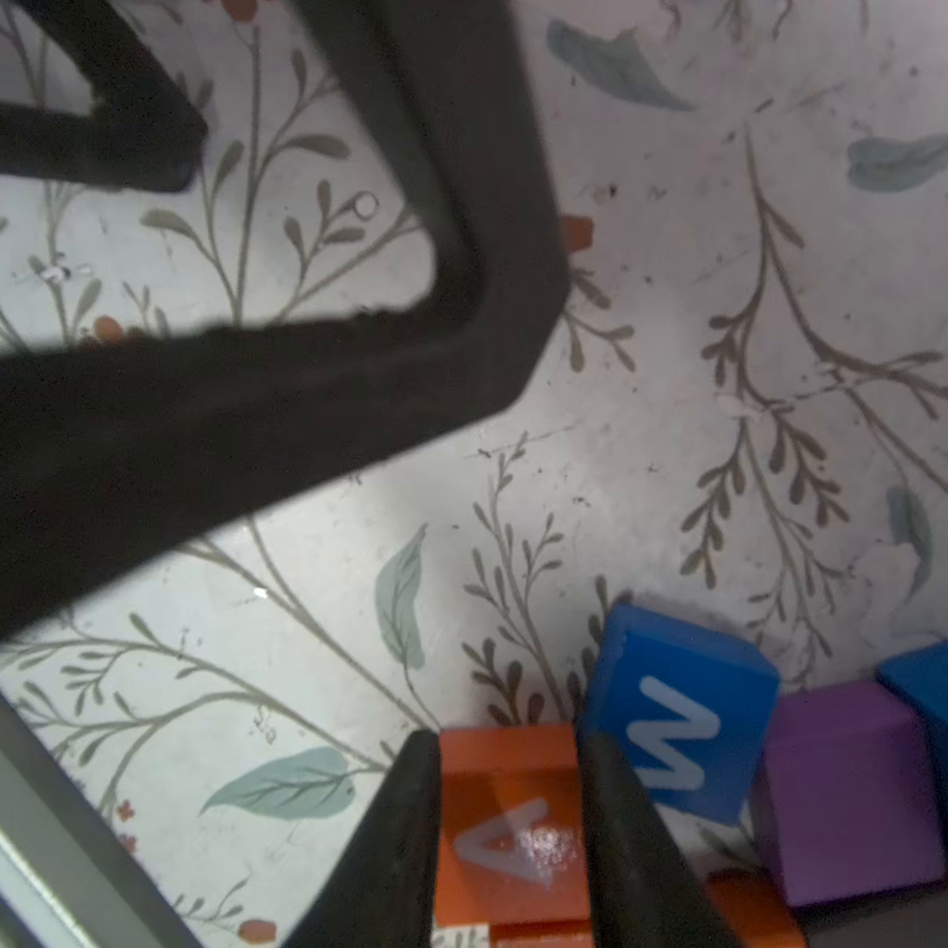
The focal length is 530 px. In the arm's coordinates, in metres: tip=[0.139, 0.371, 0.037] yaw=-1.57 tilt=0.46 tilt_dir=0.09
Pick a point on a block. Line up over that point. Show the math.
Block: at (510, 829)
Spot straight below the gripper: (515, 749)
Gap right in the picture ≈ 0.000 m
Gap up in the picture ≈ -0.013 m
Picture right, in the arm's axes = (cos(yaw), sin(yaw)) = (cos(-1.57), sin(-1.57)) = (0.001, -1.000)
Picture up, in the arm's axes = (-sin(yaw), cos(yaw)) = (1.000, 0.001)
Move = gap right × picture right + gap up × picture up = 0.000 × (0.001, -1.000) + (-0.013) × (1.000, 0.001) = (-0.013, 0.000) m
Goal = tip + move = (0.139, 0.371) + (-0.013, 0.000) = (0.126, 0.371) m
Length of the move = √((-0.013)² + 0.000²) = 0.013 m
Lined up before moving (within 0.02 m)? 0.013 < 0.02, so yes
